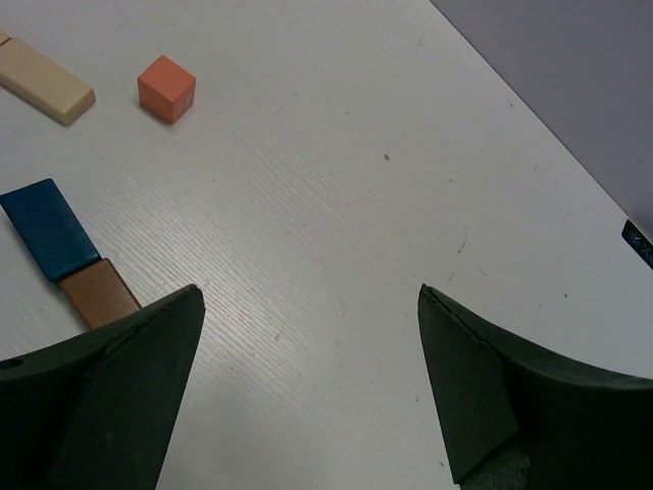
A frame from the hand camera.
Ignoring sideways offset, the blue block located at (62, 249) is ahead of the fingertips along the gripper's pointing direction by 6.5 cm.
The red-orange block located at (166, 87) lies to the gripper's left.
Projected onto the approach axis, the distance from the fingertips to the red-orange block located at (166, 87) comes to 18.9 cm.
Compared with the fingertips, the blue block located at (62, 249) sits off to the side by 15.0 cm to the left.
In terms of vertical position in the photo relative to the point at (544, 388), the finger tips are further up.
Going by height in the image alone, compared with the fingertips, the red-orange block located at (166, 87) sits higher.
